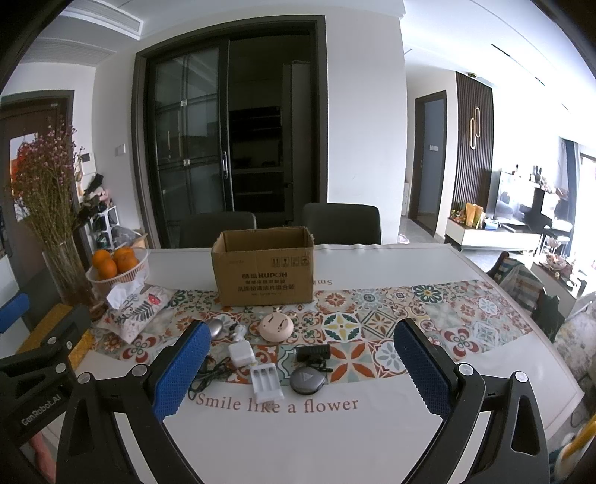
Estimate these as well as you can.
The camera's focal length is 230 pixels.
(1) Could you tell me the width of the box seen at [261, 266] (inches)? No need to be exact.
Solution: about 9 in
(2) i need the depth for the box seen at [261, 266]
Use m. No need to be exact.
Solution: about 0.50 m
